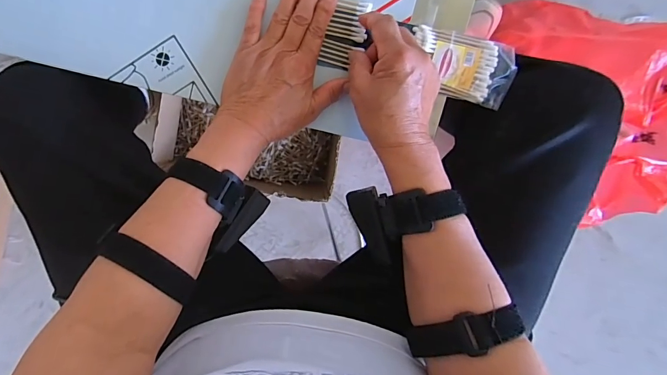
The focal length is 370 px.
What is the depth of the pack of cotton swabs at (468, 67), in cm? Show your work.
Endpoints: (407, 24), (515, 56)
Actual size ≈ 11.2 cm
Size in the image = √((515 − 407)² + (56 − 24)²) = 113 px
Distance = focal length × actual size ÷ size in the image = 370 × 11.2 ÷ 113 = 36.7 cm
